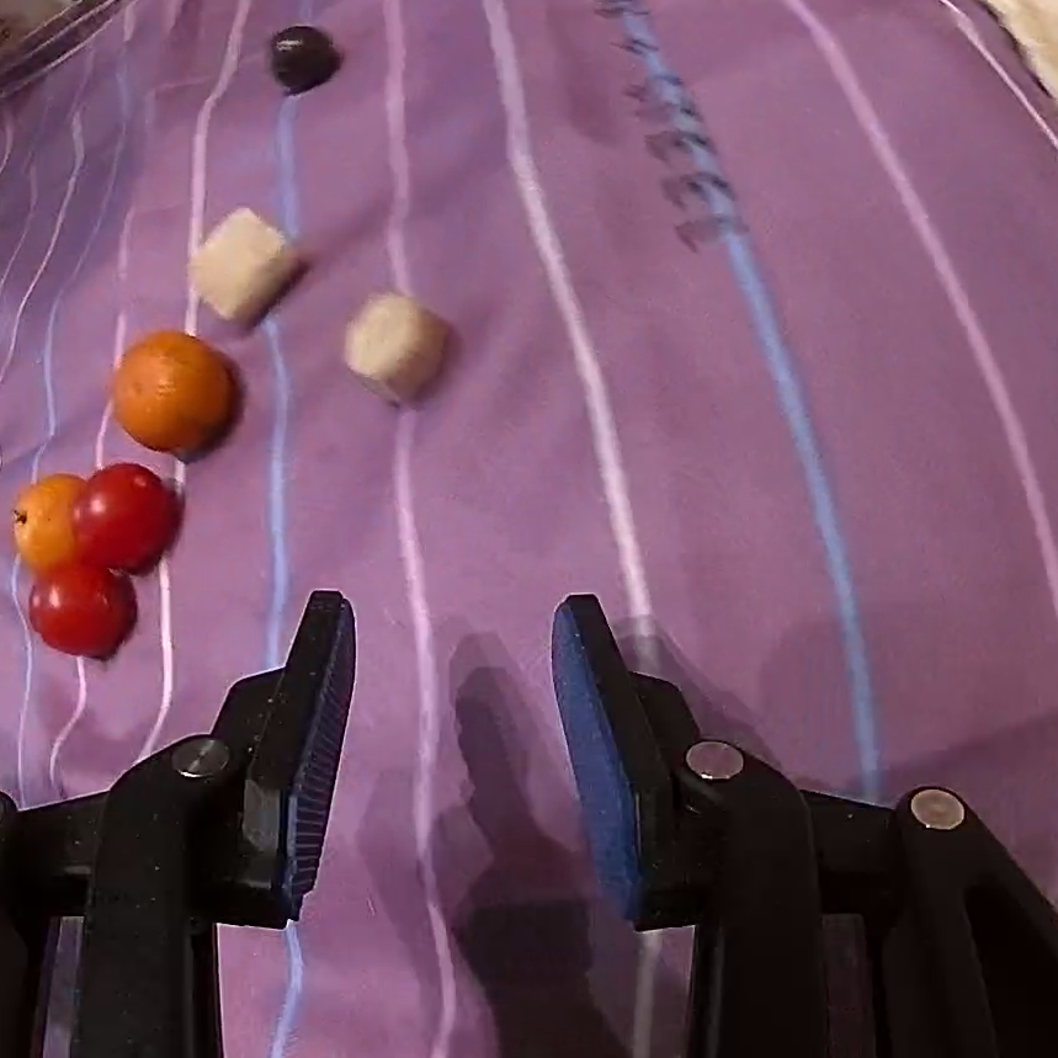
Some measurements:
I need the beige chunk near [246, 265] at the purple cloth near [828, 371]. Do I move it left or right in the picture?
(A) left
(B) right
(B) right
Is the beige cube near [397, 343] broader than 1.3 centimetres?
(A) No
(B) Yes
(B) Yes
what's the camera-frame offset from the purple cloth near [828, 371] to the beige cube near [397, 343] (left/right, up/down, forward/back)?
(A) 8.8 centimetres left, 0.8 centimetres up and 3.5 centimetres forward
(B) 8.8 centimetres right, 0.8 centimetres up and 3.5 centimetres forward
(A) 8.8 centimetres left, 0.8 centimetres up and 3.5 centimetres forward
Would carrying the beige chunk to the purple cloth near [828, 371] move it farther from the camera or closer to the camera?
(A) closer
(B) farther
(A) closer
